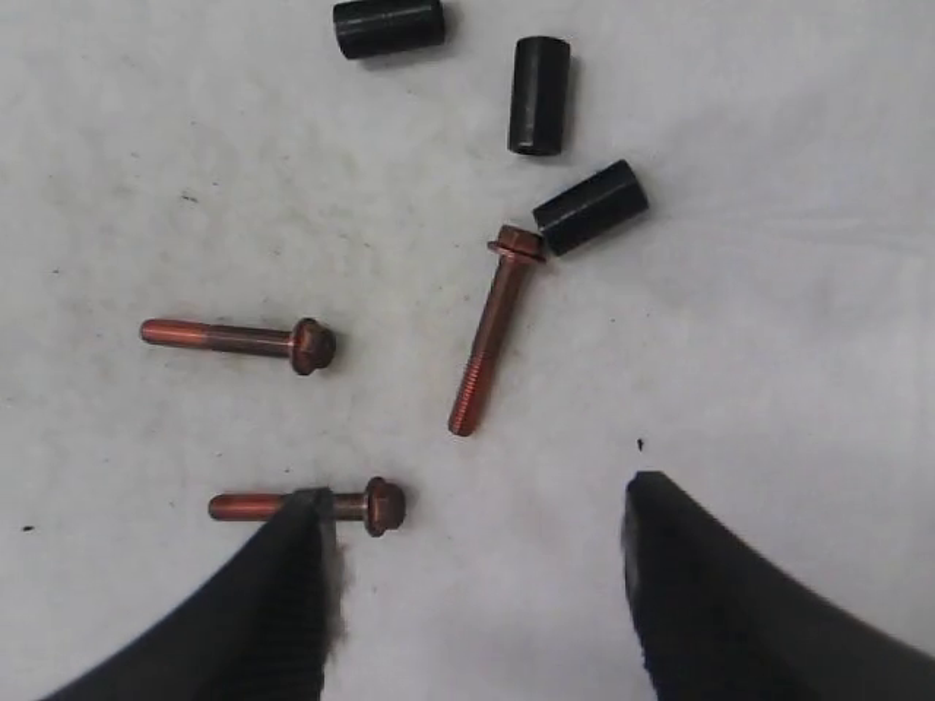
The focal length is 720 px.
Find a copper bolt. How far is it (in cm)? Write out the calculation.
Location: (517, 247)
Endpoints: (475, 430), (521, 229)
Span in pixels = √((521 - 475)² + (430 - 229)²) = 206 px
Real span ≈ 7.2 cm
Distance = focal length · real span / span in pixels = 720 · 7.2 / 206 = 25.2 cm
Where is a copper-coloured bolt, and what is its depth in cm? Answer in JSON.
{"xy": [377, 507], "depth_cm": 24.5}
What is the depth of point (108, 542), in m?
0.279
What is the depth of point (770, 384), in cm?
23.5
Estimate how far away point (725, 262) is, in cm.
23.4
